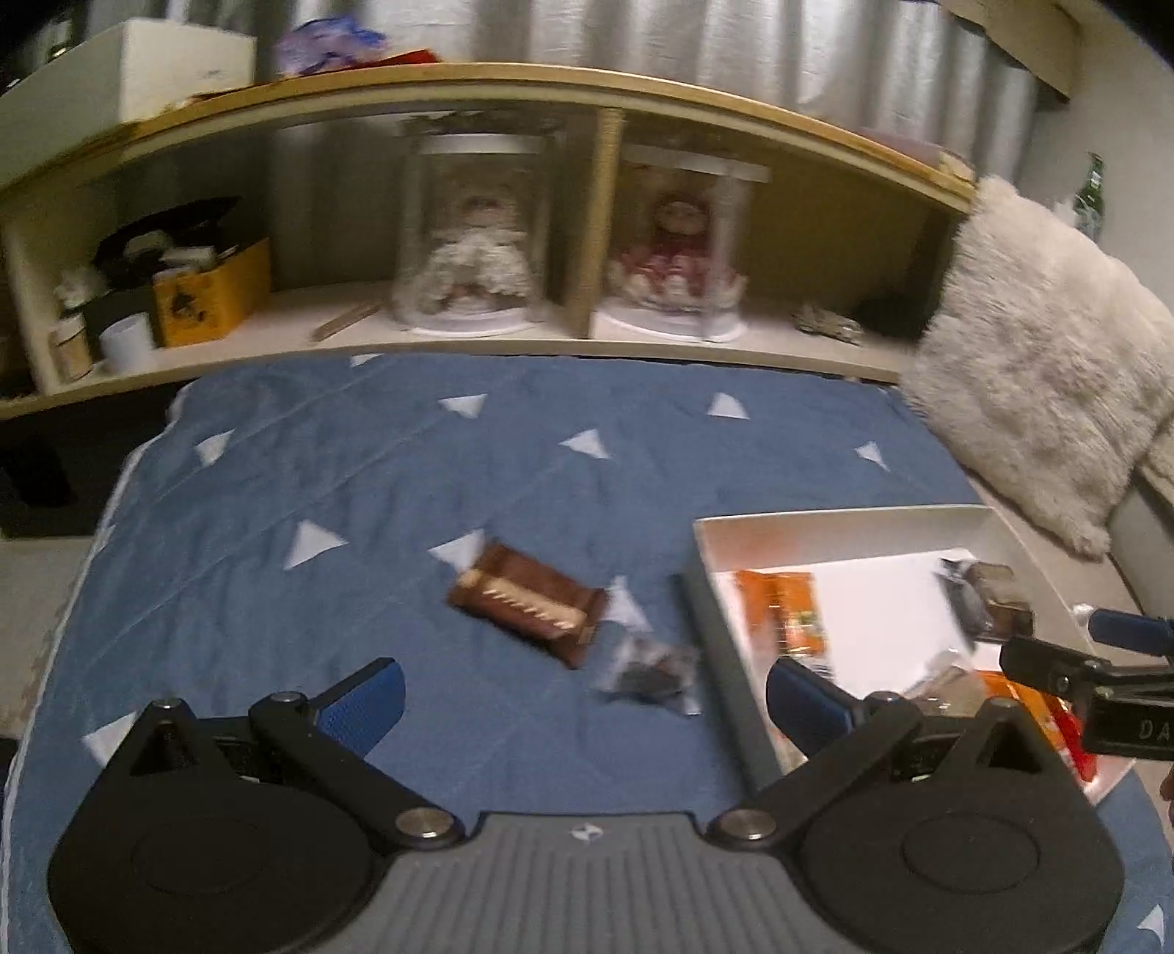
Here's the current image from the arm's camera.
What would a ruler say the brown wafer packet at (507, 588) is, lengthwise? That's around 84 millimetres.
